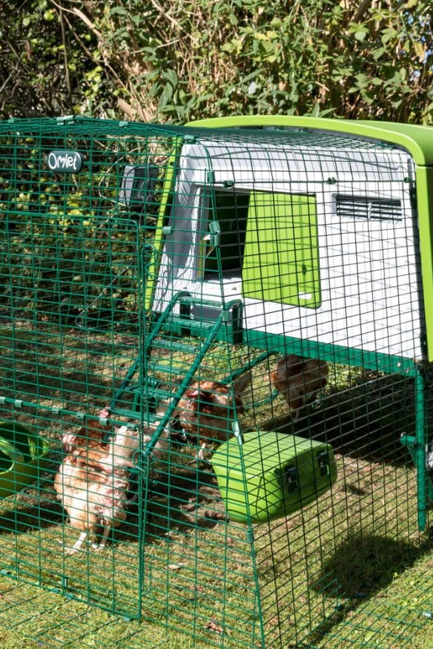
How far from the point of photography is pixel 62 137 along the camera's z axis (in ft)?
11.8

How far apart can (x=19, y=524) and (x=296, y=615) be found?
5.31 ft

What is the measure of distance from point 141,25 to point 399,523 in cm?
444

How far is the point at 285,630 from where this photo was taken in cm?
336

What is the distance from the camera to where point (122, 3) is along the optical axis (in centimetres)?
660

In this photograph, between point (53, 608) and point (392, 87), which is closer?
point (53, 608)

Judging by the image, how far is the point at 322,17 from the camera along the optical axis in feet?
18.7

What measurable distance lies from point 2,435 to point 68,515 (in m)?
0.95

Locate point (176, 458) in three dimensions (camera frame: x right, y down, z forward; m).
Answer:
(-0.25, 0.82, 5.02)

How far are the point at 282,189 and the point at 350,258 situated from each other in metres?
0.49

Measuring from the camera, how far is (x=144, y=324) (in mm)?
3234

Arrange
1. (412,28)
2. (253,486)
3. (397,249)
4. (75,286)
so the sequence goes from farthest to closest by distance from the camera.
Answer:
1. (75,286)
2. (412,28)
3. (397,249)
4. (253,486)

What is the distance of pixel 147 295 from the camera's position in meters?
4.43

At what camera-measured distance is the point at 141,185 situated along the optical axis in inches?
152

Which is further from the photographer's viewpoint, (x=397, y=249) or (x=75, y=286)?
(x=75, y=286)

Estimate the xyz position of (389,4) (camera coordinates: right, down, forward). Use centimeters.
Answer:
(122, -226, 578)

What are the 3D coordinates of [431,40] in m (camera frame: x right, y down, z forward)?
(1.52, -2.01, 5.78)

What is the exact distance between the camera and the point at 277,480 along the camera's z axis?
3.20 meters

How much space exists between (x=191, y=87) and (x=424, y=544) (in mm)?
3949

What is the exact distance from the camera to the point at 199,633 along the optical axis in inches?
130

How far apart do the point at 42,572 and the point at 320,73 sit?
148 inches

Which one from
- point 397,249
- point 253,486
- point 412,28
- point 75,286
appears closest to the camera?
point 253,486
